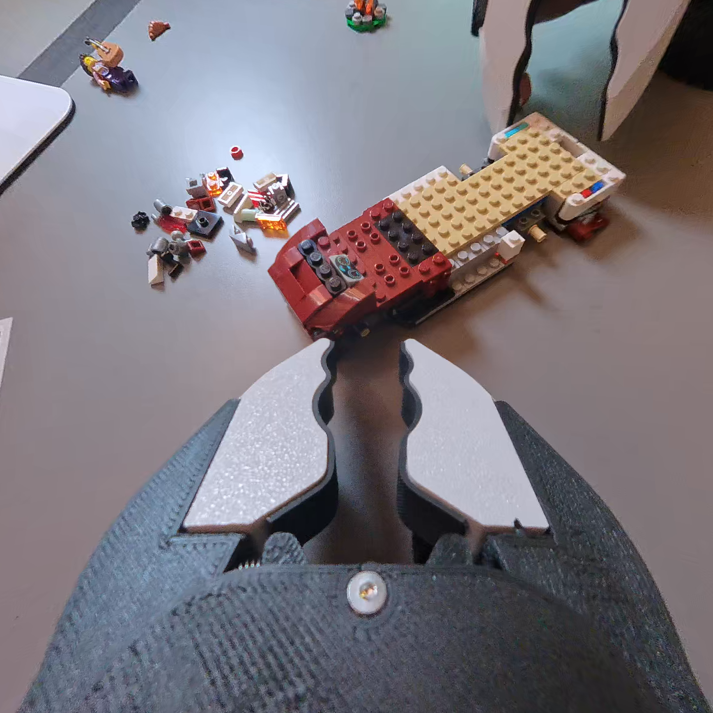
Taking depth into account, point (329, 162) and point (315, 438) are 203 millimetres apart.
In this image, the depth of point (329, 162) is roughly 221 millimetres.
The depth gap between point (697, 461) and the farther point (396, 127) is 95 millimetres.
Point (315, 438) appears at a camera distance of 81 millimetres.
